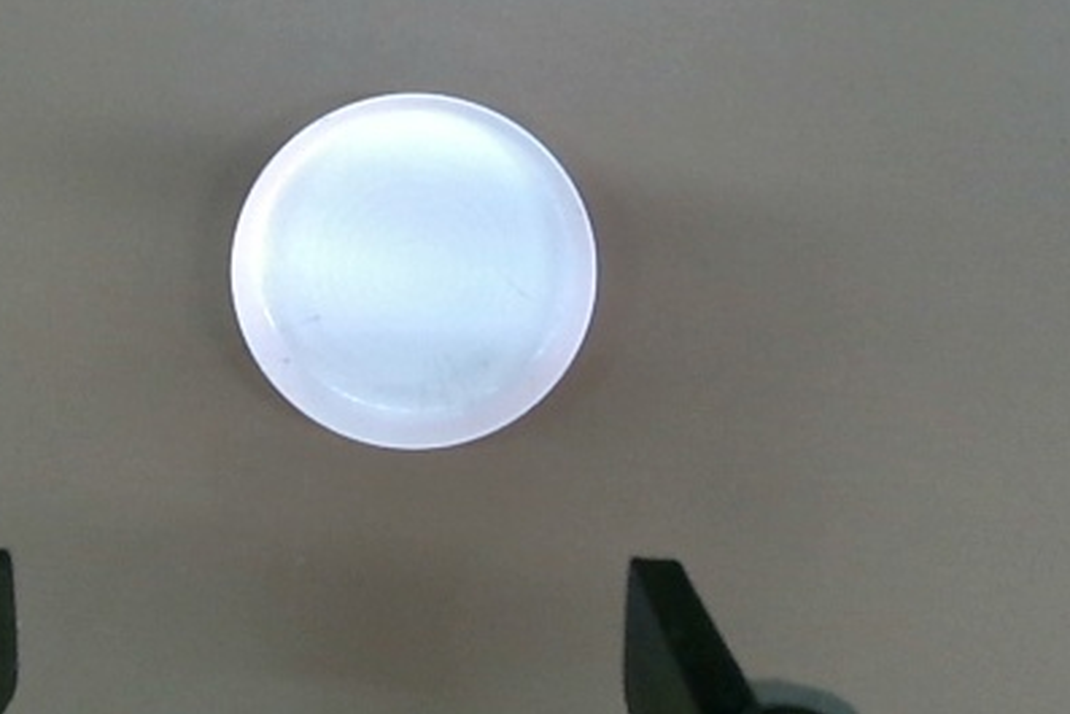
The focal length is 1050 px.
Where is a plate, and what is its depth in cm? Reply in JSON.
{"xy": [411, 265], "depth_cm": 54.3}
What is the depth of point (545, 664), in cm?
58.4
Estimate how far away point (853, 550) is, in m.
0.568
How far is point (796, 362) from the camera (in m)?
0.552
